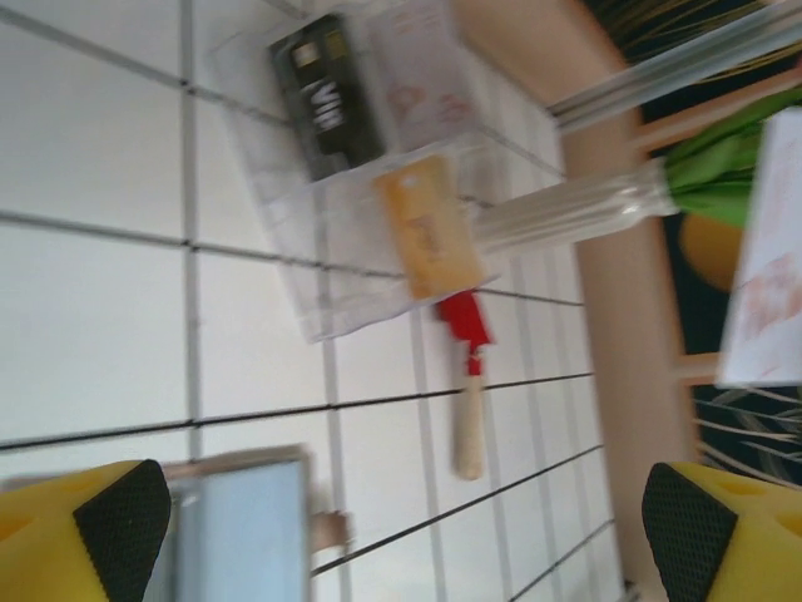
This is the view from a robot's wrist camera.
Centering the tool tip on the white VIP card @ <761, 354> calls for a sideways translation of 11.6 centimeters right.
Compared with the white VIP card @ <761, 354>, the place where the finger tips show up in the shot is lower.
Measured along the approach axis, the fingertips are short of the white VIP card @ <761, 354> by 6.7 centimeters.
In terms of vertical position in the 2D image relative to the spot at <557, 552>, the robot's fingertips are further up.
